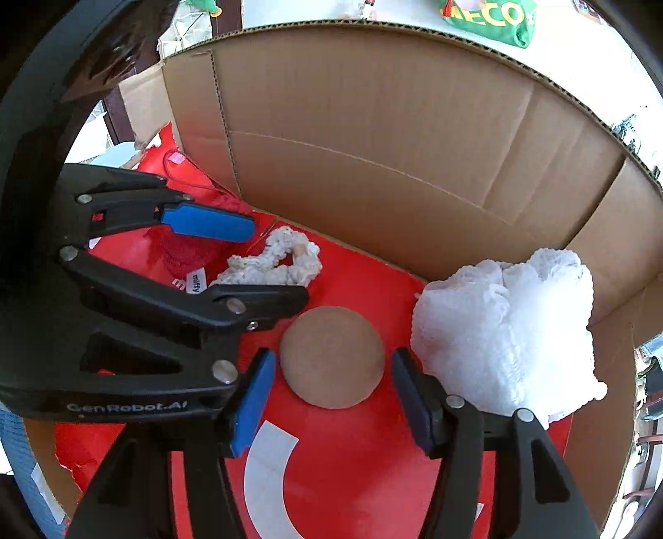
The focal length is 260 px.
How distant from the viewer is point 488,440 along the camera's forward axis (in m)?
0.06

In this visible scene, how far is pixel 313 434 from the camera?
0.11 m

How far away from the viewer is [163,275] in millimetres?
155

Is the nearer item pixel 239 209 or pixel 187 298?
pixel 187 298

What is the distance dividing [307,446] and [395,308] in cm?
9.3

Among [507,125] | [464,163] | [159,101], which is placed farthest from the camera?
[159,101]

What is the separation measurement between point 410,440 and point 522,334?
83mm

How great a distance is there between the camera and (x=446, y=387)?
0.09 meters

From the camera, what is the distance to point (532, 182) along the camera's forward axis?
0.07m

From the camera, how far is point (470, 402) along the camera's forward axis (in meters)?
0.08

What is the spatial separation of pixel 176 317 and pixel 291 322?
0.08 meters

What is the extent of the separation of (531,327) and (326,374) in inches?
3.78

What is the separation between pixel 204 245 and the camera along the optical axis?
14.3cm

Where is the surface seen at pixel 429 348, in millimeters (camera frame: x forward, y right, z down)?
(103, 42, 27)

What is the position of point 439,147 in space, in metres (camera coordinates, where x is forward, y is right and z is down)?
(0.090, 0.046, -0.060)

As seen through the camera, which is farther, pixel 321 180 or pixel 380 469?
pixel 321 180

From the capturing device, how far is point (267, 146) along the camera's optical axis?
0.437ft
